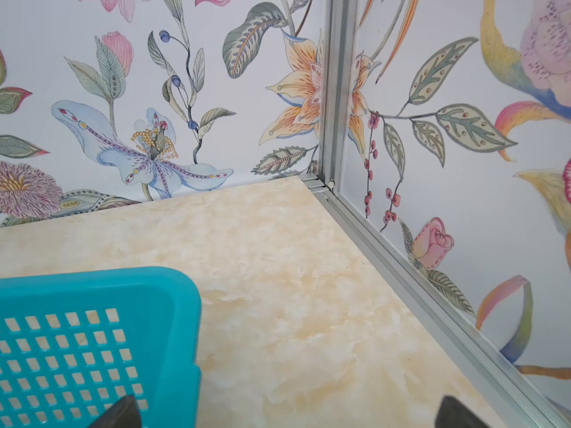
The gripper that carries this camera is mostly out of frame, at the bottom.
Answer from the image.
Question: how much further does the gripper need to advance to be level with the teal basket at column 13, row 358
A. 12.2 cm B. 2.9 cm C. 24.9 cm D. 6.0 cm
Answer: D. 6.0 cm

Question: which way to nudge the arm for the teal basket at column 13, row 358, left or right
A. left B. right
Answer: A. left

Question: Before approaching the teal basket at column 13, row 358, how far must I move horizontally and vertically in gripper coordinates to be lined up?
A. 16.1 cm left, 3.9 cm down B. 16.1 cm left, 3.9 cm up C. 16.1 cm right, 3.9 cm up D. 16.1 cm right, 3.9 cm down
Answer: A. 16.1 cm left, 3.9 cm down

